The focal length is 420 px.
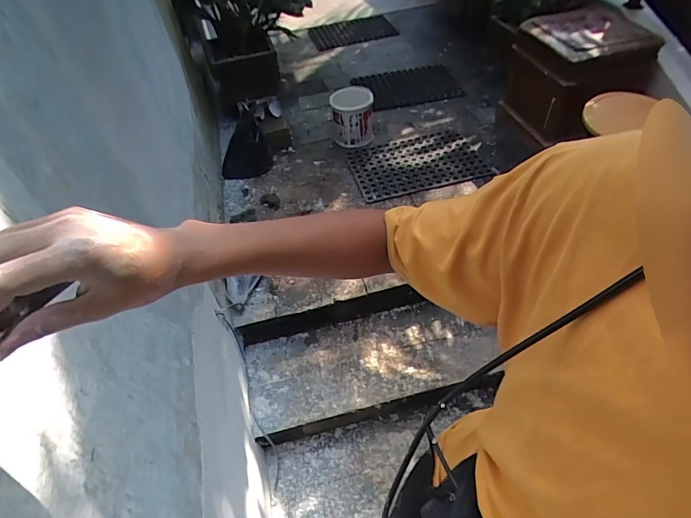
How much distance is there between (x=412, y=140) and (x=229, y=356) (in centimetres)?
122.3

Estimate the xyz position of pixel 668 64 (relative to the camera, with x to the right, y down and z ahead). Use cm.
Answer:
(119.1, -72.0, 155.1)

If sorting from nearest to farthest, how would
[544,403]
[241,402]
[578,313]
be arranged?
1. [578,313]
2. [544,403]
3. [241,402]

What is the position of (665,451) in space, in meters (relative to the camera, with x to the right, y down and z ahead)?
(0.150, 0.090, 0.196)

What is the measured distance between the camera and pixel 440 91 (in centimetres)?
214.1

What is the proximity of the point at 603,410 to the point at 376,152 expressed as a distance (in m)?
1.682

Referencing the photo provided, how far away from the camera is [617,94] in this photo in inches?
55.15

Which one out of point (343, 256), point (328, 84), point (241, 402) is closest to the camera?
point (343, 256)

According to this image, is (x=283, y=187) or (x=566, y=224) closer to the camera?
(x=566, y=224)

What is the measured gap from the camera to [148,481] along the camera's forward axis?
559 mm

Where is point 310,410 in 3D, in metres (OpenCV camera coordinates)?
(-0.104, 0.450, 1.247)

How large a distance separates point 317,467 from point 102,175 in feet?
3.354

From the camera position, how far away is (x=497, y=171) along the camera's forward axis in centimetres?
172.3

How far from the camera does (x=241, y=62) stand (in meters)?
1.964

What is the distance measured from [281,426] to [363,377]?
0.923 feet

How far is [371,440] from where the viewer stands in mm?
1316

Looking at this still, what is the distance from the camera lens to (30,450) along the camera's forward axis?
1.216 feet

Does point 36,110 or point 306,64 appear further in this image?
point 306,64

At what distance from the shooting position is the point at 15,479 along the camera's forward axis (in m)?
0.344

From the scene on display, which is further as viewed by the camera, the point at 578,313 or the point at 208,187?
the point at 208,187

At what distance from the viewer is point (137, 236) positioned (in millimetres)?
293

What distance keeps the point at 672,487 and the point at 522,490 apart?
0.137 metres

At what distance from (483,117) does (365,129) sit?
1.880 feet
